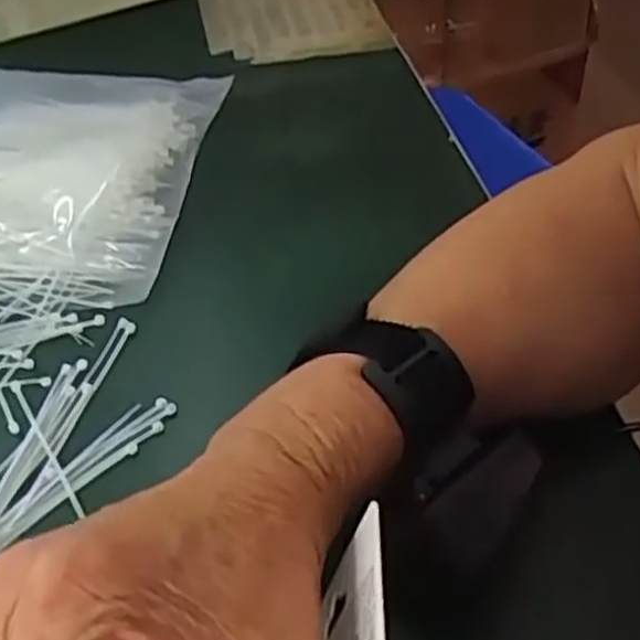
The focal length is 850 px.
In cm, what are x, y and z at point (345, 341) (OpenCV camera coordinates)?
(0.9, 0.8, 30.7)

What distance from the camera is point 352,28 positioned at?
594 millimetres

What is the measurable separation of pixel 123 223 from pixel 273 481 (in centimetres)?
23.5

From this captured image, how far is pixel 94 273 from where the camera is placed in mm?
433

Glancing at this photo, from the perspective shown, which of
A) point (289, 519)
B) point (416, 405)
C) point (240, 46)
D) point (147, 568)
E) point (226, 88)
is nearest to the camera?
point (147, 568)

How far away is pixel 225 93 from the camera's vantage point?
52.7cm

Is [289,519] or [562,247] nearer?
[289,519]

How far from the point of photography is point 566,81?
1.35 metres

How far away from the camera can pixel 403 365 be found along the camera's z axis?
299mm

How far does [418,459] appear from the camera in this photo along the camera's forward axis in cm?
30.3

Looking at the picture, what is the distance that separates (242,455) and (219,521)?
1.19 inches

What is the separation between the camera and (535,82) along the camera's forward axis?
1.32m

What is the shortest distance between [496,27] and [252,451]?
109.1cm

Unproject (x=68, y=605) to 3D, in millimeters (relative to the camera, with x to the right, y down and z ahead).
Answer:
(-59, 66, 201)

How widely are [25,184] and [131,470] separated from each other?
0.18 metres

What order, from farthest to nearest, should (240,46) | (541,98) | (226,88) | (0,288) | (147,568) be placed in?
(541,98) → (240,46) → (226,88) → (0,288) → (147,568)

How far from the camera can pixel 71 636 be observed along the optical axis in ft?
0.65

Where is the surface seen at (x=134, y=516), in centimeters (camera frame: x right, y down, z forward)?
(-4.9, 5.1, 22.5)

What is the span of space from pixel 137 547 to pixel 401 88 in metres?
0.40

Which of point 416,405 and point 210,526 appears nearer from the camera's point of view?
point 210,526

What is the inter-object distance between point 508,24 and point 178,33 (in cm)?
75.6

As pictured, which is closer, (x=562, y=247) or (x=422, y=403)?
(x=422, y=403)

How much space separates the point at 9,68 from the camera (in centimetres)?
54.9
